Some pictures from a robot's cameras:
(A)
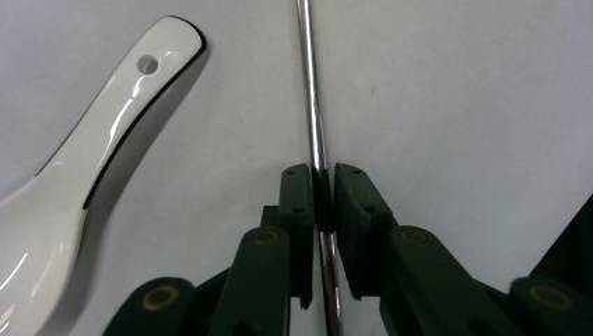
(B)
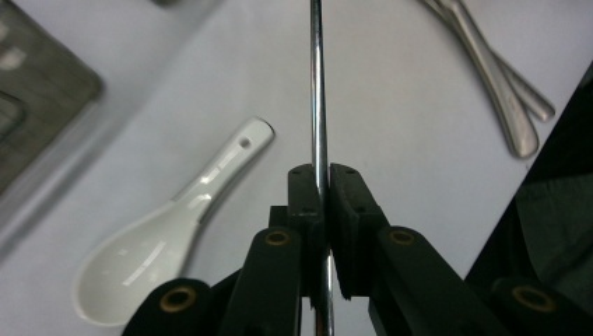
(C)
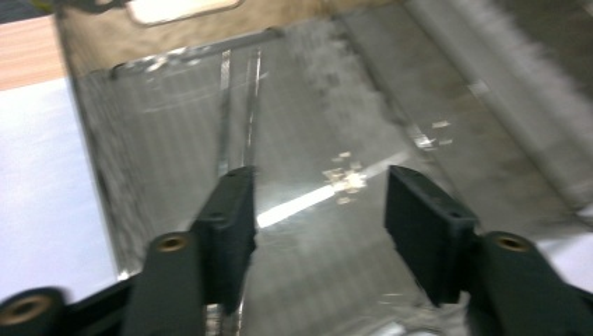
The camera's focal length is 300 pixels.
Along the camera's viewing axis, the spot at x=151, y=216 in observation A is 10.9 cm out.
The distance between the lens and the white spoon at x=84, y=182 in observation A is 9.8 cm.
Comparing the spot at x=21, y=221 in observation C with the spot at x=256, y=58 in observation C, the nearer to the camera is the spot at x=21, y=221 in observation C.
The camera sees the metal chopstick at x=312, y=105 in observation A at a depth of 10.6 cm.
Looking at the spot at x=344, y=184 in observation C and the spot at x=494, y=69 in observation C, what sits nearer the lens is the spot at x=344, y=184 in observation C.
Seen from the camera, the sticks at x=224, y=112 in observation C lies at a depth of 23.7 cm.
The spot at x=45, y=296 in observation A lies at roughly 10.2 cm from the camera.
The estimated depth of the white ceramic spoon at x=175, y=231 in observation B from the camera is 17.2 cm.
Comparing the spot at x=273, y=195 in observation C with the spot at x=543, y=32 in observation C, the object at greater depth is the spot at x=543, y=32 in observation C.
